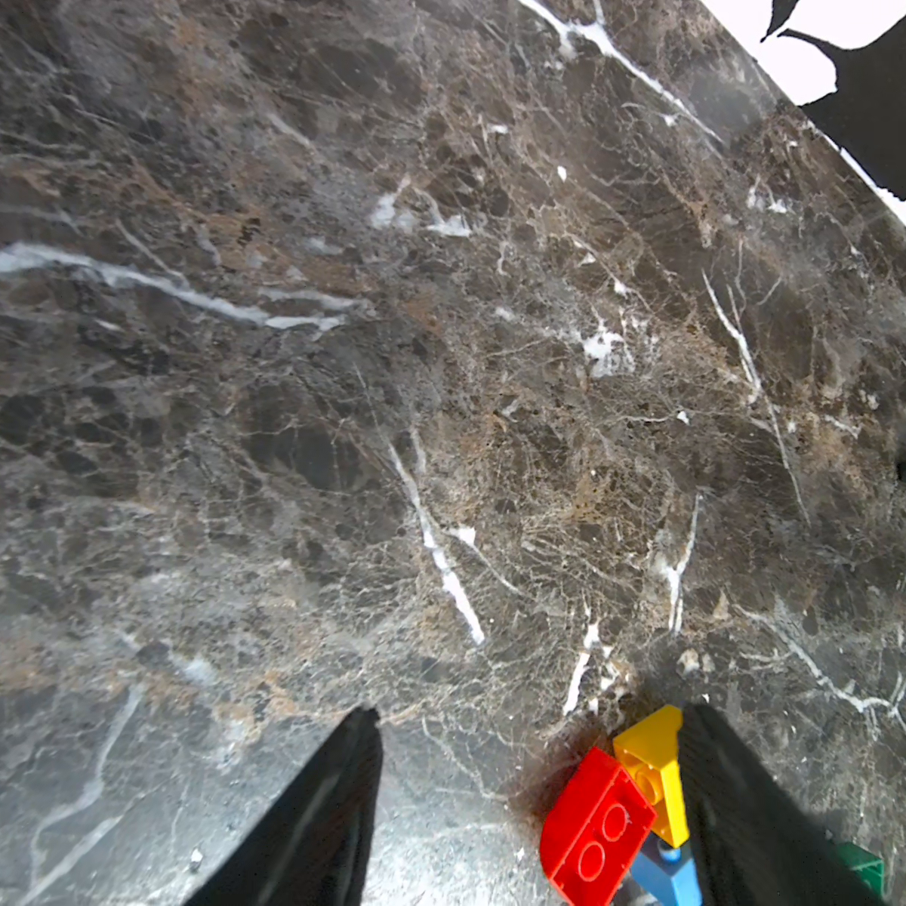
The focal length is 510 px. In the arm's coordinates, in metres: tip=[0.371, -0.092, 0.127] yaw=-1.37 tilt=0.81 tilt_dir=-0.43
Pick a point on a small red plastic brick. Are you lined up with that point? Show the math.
Small red plastic brick: at (598, 825)
Going straight down, the gripper lands at: (367, 627)
Gap right in the picture: about 0.090 m
Gap up in the picture: about -0.078 m
Picture right, in the arm's axes = (cos(yaw), sin(yaw)) = (cos(-1.37), sin(-1.37)) = (0.199, -0.980)
Picture up, in the arm's axes = (-sin(yaw), cos(yaw)) = (0.980, 0.199)
Move = gap right * picture right + gap up * picture up = 0.090 * (0.199, -0.980) + (-0.078) * (0.980, 0.199) = (-0.059, -0.104) m
Goal = tip + move = (0.371, -0.092) + (-0.059, -0.104) = (0.312, -0.196) m
Distance to move = sqrt((-0.059)^2 + (-0.104)^2) = 0.120 m
Lined up (within 0.02 m)? 0.120 >= 0.02, so no
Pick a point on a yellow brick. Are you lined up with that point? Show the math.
Yellow brick: at (648, 744)
Going straight down, the gripper lands at: (367, 627)
Gap right in the picture: about 0.124 m
Gap up in the picture: about -0.057 m
Picture right, in the arm's axes = (cos(yaw), sin(yaw)) = (cos(-1.37), sin(-1.37)) = (0.199, -0.980)
Picture up, in the arm's axes = (-sin(yaw), cos(yaw)) = (0.980, 0.199)
Move = gap right * picture right + gap up * picture up = 0.124 * (0.199, -0.980) + (-0.057) * (0.980, 0.199) = (-0.031, -0.133) m
Goal = tip + move = (0.371, -0.092) + (-0.031, -0.133) = (0.340, -0.225) m
Distance to move = sqrt((-0.031)^2 + (-0.133)^2) = 0.137 m
Lined up (within 0.02 m)? 0.137 >= 0.02, so no
